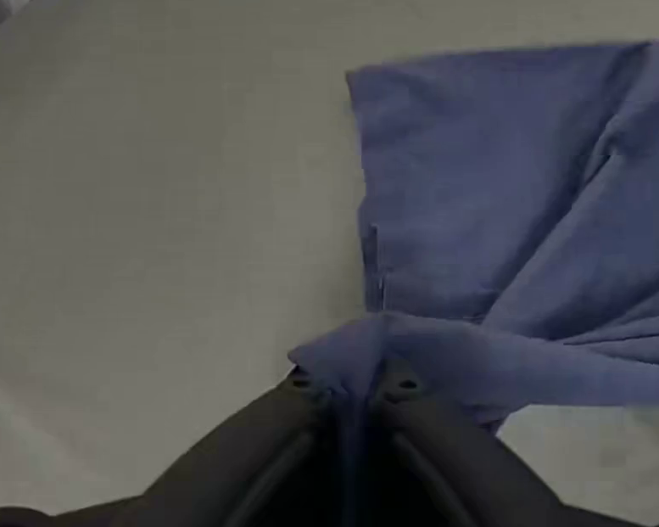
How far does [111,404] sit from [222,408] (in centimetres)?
6.9

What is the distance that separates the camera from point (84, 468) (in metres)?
0.238

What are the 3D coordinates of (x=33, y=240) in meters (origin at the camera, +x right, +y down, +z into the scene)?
(-0.241, -0.008, 0.349)

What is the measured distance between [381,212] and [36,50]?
636 mm

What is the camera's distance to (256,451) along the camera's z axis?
81mm

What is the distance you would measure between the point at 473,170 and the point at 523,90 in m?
0.093

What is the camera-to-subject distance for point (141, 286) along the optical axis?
30.6cm

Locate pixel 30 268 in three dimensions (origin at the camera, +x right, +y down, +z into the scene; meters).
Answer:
(-0.230, 0.014, 0.331)

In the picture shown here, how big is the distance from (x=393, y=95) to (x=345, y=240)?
134 mm

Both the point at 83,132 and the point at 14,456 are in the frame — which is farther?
the point at 83,132

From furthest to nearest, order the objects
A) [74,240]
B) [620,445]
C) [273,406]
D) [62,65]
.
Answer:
[62,65], [74,240], [620,445], [273,406]

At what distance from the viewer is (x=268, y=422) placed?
0.294 feet

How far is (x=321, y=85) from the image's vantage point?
404mm

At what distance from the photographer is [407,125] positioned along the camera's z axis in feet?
1.087

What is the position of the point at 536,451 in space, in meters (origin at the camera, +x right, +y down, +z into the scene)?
(0.094, 0.092, 0.206)

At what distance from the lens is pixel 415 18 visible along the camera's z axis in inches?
18.01

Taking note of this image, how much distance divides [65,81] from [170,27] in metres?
0.154

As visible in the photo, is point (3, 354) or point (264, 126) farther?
point (264, 126)

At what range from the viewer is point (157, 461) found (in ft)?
0.776

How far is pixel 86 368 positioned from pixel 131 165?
184mm

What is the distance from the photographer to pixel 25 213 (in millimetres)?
371

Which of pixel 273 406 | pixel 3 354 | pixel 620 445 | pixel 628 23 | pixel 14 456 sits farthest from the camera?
pixel 628 23

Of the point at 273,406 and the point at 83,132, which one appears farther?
the point at 83,132
